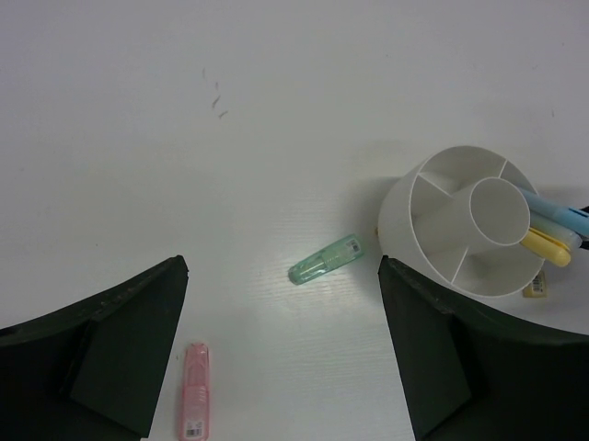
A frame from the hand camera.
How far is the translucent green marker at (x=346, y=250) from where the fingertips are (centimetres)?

25cm.

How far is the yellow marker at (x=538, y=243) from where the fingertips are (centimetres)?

28cm.

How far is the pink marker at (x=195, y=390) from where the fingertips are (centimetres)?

24cm.

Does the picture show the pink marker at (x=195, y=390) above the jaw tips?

No.

